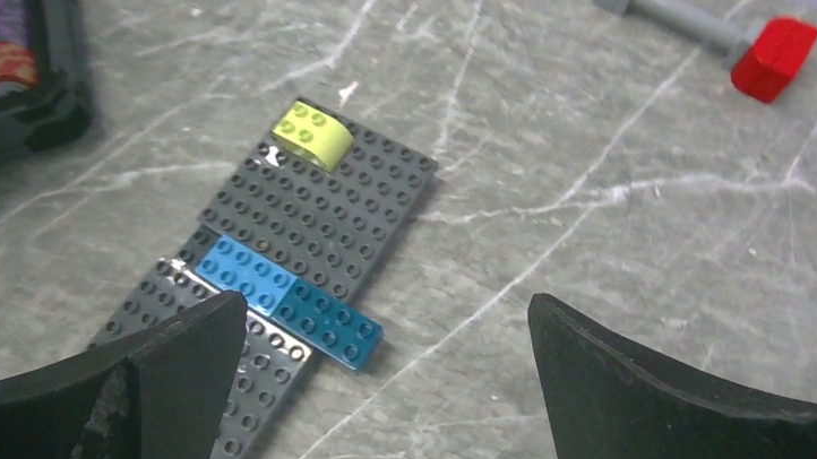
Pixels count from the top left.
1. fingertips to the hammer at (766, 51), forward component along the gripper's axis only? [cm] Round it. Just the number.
28
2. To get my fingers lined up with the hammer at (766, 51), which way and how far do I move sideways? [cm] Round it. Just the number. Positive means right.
29
